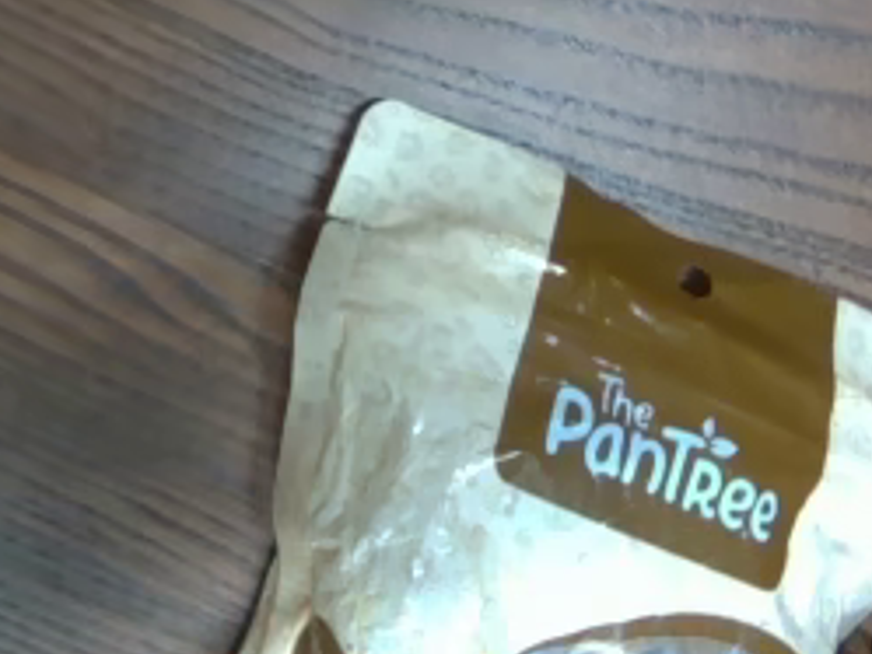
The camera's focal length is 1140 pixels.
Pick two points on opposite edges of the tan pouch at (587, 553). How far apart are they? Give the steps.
Physical size ≈ 12.5 cm
Edges: (280, 473), (855, 624)
Apparent size = √((855 − 280)² + (624 − 473)²) = 594 px
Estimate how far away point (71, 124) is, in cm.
23.1
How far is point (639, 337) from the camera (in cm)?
22.2
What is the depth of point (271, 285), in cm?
23.7
